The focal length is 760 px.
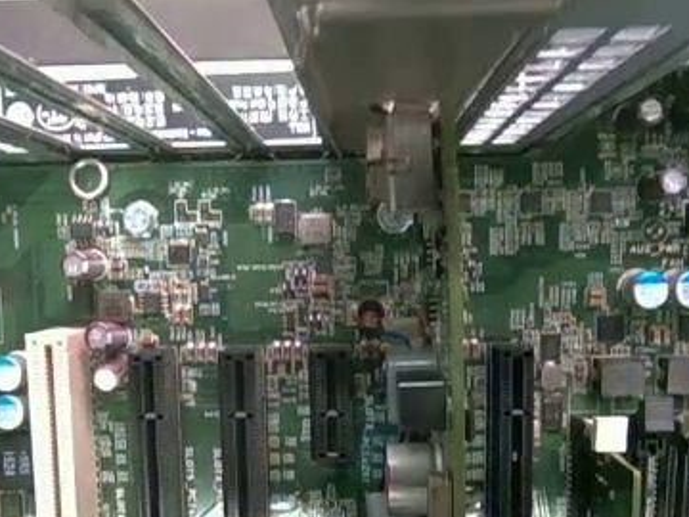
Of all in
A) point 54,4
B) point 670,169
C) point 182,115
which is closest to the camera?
point 54,4

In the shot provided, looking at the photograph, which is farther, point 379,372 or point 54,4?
point 379,372

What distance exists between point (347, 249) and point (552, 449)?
0.066 m

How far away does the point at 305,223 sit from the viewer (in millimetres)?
173

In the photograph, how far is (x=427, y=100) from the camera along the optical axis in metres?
0.113

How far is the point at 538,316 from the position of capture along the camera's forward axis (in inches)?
6.79

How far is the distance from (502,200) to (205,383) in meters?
0.080

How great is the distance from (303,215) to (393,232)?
0.021m

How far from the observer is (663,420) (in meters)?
0.154

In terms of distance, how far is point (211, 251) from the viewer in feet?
0.572

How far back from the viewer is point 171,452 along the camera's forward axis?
17.3 centimetres

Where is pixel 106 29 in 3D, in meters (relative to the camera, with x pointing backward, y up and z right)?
(-0.082, 0.024, -0.025)

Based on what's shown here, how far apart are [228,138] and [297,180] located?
0.081ft

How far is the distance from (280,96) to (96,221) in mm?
70

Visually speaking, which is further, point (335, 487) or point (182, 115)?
point (335, 487)

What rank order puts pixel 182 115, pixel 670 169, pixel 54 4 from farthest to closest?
pixel 670 169 → pixel 182 115 → pixel 54 4

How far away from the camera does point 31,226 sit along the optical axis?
6.90 inches

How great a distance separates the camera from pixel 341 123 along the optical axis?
0.435 ft

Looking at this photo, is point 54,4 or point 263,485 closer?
point 54,4

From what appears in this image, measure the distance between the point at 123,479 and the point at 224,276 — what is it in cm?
5.4

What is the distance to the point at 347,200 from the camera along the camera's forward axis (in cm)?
17.4

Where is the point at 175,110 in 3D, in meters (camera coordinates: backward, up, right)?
(-0.129, 0.024, -0.028)

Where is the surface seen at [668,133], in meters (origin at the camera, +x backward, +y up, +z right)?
(-0.171, 0.028, 0.072)
